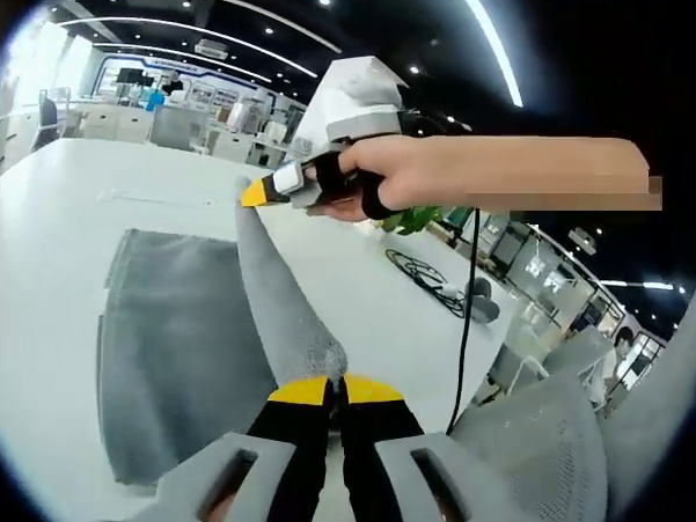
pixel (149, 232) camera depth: 292 mm.
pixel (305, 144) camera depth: 2804 mm.
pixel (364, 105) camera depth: 187 mm.
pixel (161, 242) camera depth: 290 mm.
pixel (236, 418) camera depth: 157 mm.
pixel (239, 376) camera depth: 194 mm.
